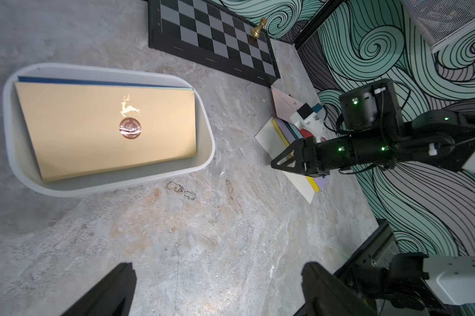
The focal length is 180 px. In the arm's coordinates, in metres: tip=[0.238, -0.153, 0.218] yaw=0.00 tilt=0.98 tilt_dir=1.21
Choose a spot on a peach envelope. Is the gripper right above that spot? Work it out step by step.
Peach envelope: at (87, 146)
Where the gripper would land: (151, 258)
Error right in the picture ≈ -0.107 m
Error up in the picture ≈ 0.133 m
Picture right, in the arm's axes = (cos(yaw), sin(yaw)) = (cos(0.00), sin(0.00)) = (1.000, 0.000)
Picture up, in the arm's axes = (-sin(yaw), cos(yaw)) = (0.000, 1.000)
Move = error right × picture right + error up × picture up = -0.107 × (1.000, 0.000) + 0.133 × (0.000, 1.000) = (-0.107, 0.133) m
Goal = tip + move = (0.238, -0.153) + (-0.107, 0.133) = (0.131, -0.020) m
Distance to move = √((-0.107)² + 0.133²) = 0.171 m
Lined up (within 0.02 m)? 0.171 ≥ 0.02, so no
